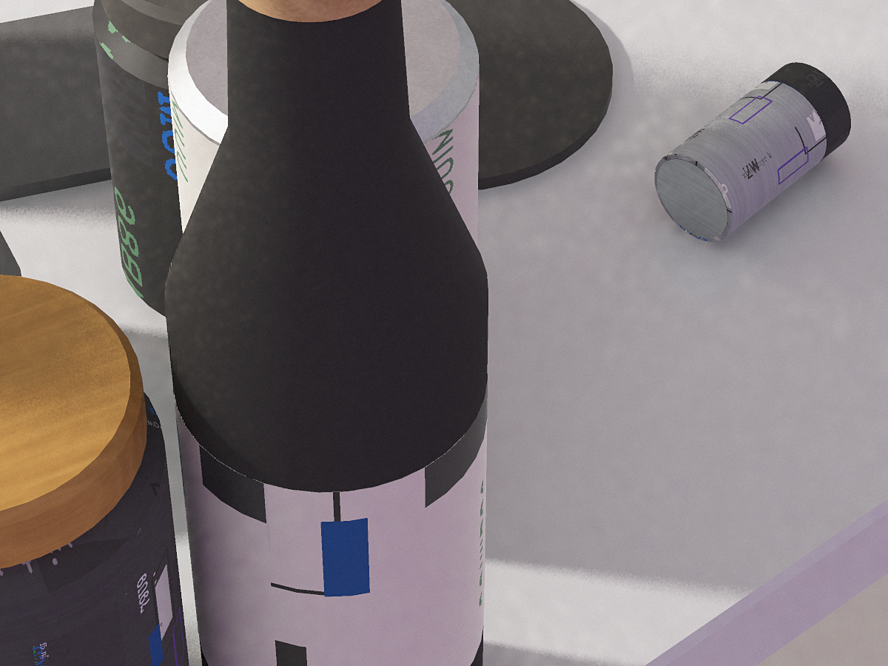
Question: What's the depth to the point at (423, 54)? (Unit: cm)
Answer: Approximately 58.5 centimeters.

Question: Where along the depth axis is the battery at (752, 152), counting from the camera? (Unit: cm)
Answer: Approximately 70.9 centimeters.

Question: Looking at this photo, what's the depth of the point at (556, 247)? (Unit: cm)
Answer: Approximately 71.9 centimeters.

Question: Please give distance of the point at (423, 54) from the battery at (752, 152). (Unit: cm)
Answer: Approximately 15.0 centimeters.

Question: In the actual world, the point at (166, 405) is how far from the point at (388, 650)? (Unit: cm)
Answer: Approximately 15.2 centimeters.

